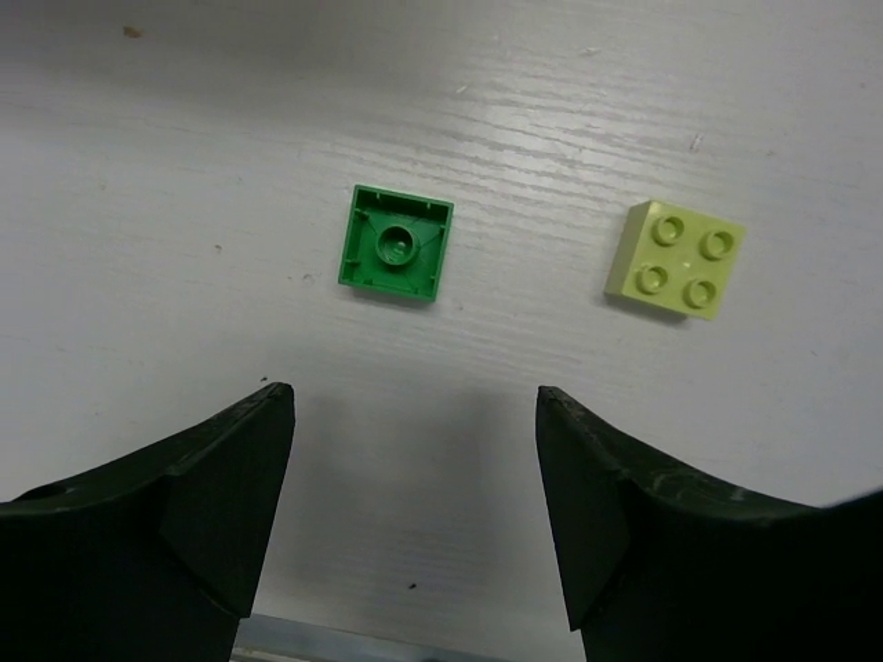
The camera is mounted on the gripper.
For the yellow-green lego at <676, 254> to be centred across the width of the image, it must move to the left.
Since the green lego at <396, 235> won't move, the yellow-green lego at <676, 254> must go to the left in the image to meet it.
